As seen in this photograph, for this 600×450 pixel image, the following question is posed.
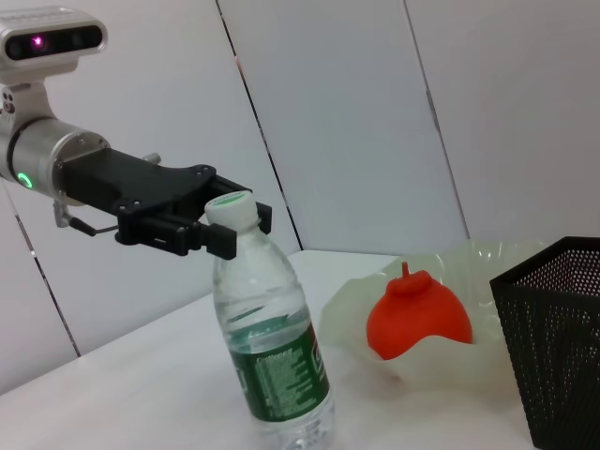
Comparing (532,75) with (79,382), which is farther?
(79,382)

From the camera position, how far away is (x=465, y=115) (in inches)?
24.11

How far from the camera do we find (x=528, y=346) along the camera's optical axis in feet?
1.055

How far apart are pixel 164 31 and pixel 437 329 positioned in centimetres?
67.6

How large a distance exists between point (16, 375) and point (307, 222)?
50.0 centimetres

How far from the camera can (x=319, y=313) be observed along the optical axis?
68.9cm

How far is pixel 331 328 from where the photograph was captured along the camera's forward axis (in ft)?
1.705

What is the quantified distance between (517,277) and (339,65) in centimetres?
49.2

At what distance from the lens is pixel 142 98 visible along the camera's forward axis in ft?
2.915

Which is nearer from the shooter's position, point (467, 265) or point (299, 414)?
point (299, 414)

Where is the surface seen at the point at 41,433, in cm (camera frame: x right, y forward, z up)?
(-28.4, 61.6, -22.3)

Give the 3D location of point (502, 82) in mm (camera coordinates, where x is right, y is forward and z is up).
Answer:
(191, 560, 141)

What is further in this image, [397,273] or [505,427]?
[397,273]

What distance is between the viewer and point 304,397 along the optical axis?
391 millimetres

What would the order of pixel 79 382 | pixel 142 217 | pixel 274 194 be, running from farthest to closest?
1. pixel 274 194
2. pixel 79 382
3. pixel 142 217

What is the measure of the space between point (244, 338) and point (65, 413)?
0.379 meters

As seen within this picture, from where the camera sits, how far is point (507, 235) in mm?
627

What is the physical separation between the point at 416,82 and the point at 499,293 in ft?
1.268

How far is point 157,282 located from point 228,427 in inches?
18.08

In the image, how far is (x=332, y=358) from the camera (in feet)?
1.827

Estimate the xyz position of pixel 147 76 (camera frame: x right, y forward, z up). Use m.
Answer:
(-0.247, 0.891, 0.234)

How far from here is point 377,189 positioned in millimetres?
788

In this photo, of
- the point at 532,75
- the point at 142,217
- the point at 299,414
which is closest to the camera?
the point at 142,217
